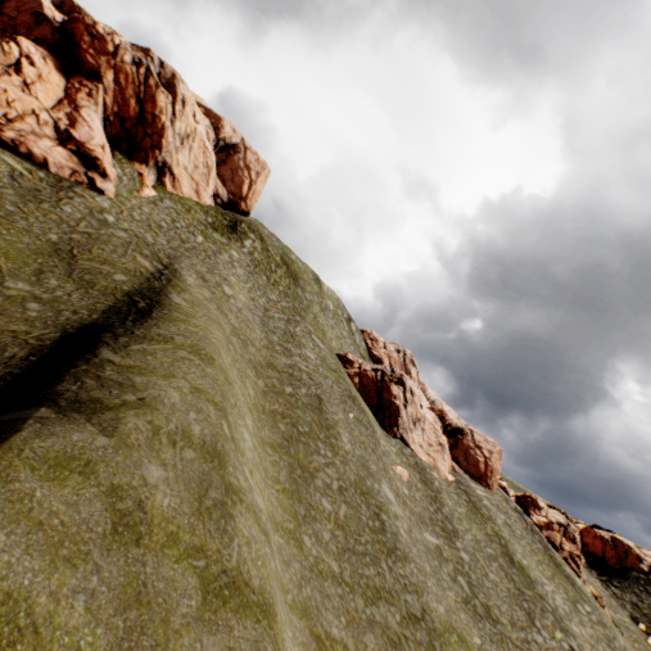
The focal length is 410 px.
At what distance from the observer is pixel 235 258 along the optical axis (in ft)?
149

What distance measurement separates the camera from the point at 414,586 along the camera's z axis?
22792 mm

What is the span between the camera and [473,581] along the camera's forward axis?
2843cm

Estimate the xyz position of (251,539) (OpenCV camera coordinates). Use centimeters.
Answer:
(-254, 746, 1415)

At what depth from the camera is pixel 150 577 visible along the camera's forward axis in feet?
35.2

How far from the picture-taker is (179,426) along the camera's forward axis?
1497 cm

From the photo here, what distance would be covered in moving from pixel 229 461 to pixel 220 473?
837 mm

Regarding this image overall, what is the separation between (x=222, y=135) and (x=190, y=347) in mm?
40692

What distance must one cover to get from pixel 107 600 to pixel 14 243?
22.4 metres

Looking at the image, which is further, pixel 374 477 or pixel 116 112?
pixel 116 112

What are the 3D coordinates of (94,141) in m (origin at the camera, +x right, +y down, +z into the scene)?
(-18.81, -14.98, 36.29)

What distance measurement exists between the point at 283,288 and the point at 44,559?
42.1 m

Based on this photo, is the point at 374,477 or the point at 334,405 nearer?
the point at 374,477

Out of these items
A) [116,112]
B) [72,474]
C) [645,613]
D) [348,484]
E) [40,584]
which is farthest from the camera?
[645,613]

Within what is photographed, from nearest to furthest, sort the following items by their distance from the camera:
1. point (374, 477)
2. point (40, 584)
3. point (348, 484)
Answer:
point (40, 584)
point (348, 484)
point (374, 477)

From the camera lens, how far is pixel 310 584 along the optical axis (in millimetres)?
17746

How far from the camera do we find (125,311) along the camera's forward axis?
22.6 metres

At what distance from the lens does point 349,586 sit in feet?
65.2

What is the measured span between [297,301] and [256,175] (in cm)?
1908

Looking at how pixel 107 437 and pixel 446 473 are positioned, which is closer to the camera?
pixel 107 437

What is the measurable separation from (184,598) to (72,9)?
5480 centimetres

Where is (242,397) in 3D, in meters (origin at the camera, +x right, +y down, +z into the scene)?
(-4.66, 4.15, 23.68)

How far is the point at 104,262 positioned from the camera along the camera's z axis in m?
27.6
